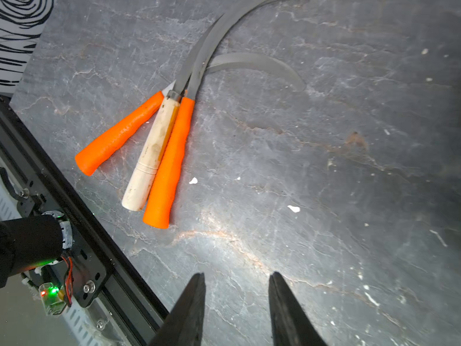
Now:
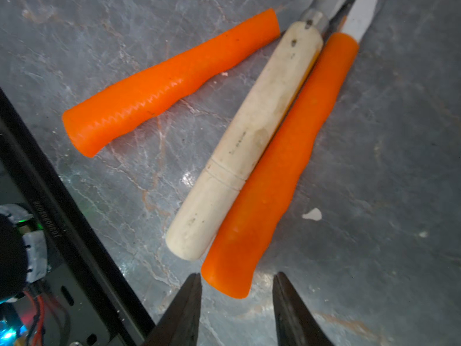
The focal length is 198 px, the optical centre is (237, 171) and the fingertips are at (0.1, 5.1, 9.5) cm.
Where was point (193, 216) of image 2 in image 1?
[130, 188]
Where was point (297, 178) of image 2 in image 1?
[180, 163]
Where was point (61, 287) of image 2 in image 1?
[80, 250]
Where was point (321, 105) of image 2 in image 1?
[181, 129]
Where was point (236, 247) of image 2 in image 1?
[156, 201]
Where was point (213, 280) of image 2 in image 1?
[149, 221]
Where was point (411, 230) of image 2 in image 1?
[234, 177]
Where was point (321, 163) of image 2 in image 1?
[193, 154]
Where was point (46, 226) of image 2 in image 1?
[71, 219]
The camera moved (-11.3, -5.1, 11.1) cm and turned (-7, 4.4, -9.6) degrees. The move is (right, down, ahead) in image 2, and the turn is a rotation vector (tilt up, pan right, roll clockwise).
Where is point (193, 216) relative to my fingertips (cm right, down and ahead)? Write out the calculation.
Same point in image 1: (130, 188)
Lens distortion: small
Without the rotation = (130, 188) rotated by (7, -4.4, 9.6) degrees = (110, 144)
Shift in x = 110 − 193 = -83 px
Pixels from centre = 110 − 237 = -127 px
Depth = (focal length × move right − pixels from centre × move ahead) ÷ shift = (198 × (-11.3) − (-127) × 11.1) ÷ (-83) = (-2237.4 − (-1409.7)) ÷ (-83) = -827.7 ÷ (-83) = 10.0 cm
Right of the camera = (x − centre x) × depth ÷ focal length = (193 − 237) × 10.0 ÷ 198 = -2.2 cm
Down from the camera = (y − centre y) × depth ÷ focal length = (216 − 171) × 10.0 ÷ 198 = 2.3 cm
Offset = (right, down, depth) − fingertips = (-2.2, 2.3, 10.0) − (0.1, 5.1, 9.5) = (-2.3, -2.8, 0.5) cm
Would closing now pinch that exact spot? no
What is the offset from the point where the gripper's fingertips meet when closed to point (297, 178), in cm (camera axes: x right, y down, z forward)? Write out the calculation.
Same point in image 1: (180, 163)
Lens distortion: small
Without the rotation = (180, 163) rotated by (7, -4.4, 9.6) degrees = (166, 127)
Shift in x = 166 − 297 = -131 px
Pixels from centre = 166 − 237 = -71 px
Depth = (focal length × move right − pixels from centre × move ahead) ÷ shift = (198 × (-11.3) − (-71) × 11.1) ÷ (-131) = (-2237.4 − (-788.1)) ÷ (-131) = -1449.3 ÷ (-131) = 11.1 cm
Right of the camera = (x − centre x) × depth ÷ focal length = (297 − 237) × 11.1 ÷ 198 = 3.4 cm
Down from the camera = (y − centre y) × depth ÷ focal length = (178 − 171) × 11.1 ÷ 198 = 0.4 cm
Offset = (right, down, depth) − fingertips = (3.4, 0.4, 11.1) − (0.1, 5.1, 9.5) = (3.3, -4.7, 1.6) cm
Would closing now pinch that exact spot? no
